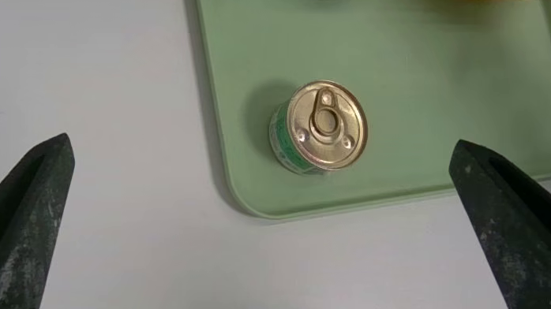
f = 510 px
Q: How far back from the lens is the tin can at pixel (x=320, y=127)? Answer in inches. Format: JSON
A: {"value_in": 14.4}
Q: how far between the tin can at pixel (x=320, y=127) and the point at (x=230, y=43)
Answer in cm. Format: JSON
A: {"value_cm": 9.6}
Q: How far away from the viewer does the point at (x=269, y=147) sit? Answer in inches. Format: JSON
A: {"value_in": 15.1}
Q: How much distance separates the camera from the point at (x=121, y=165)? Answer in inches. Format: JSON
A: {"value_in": 13.2}
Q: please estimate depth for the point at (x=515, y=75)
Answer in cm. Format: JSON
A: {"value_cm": 51.1}
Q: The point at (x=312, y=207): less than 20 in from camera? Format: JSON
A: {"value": true}
